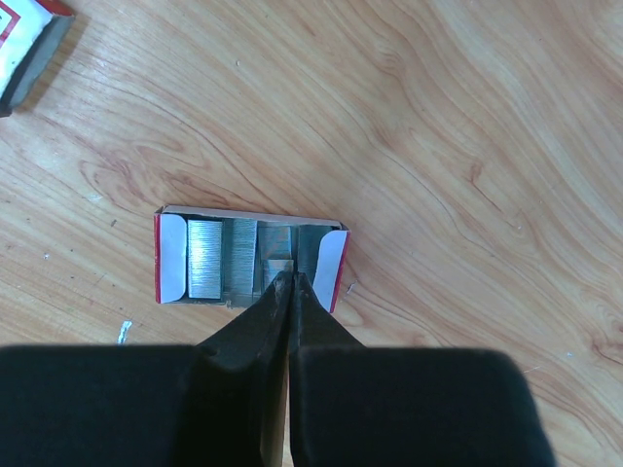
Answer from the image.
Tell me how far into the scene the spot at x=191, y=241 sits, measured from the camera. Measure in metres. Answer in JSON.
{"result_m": 0.140}
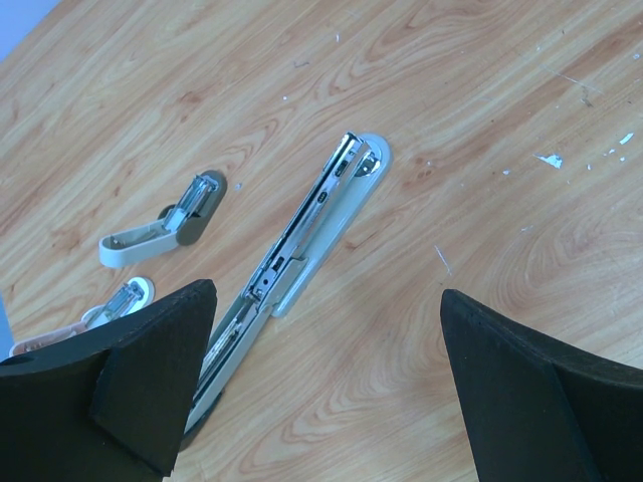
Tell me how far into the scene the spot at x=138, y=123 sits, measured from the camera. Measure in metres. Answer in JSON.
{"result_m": 0.379}
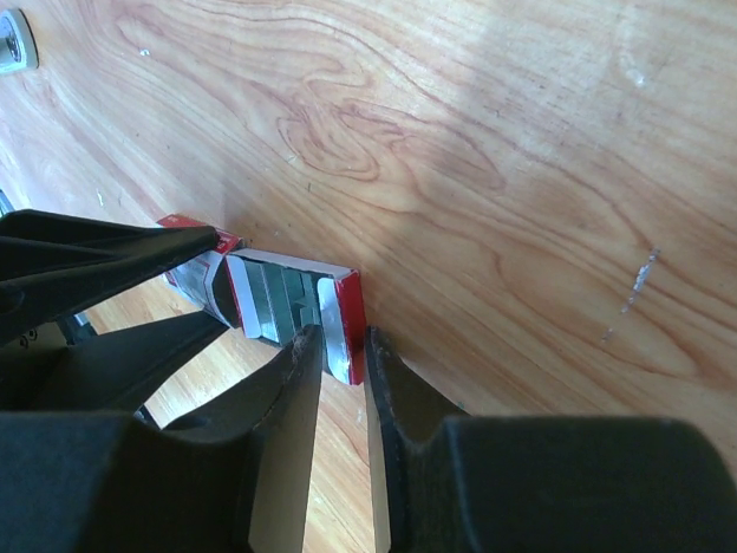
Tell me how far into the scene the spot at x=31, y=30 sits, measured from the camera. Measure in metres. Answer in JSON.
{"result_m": 0.307}
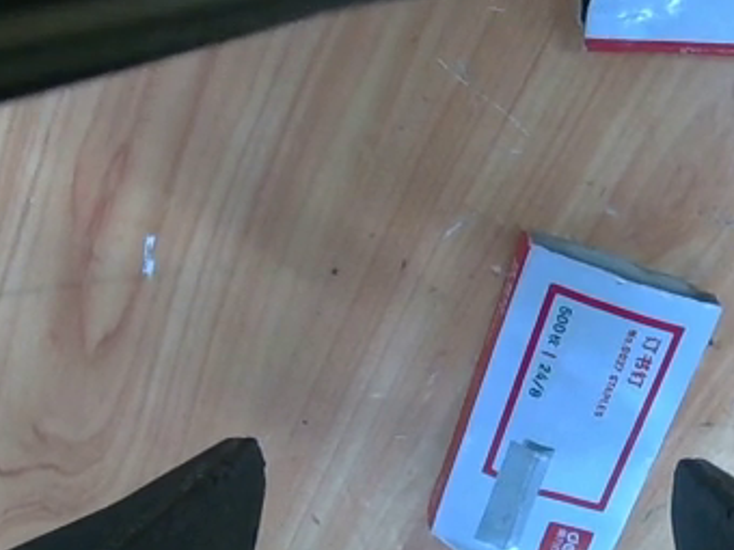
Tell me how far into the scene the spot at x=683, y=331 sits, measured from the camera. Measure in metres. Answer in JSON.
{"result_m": 0.152}
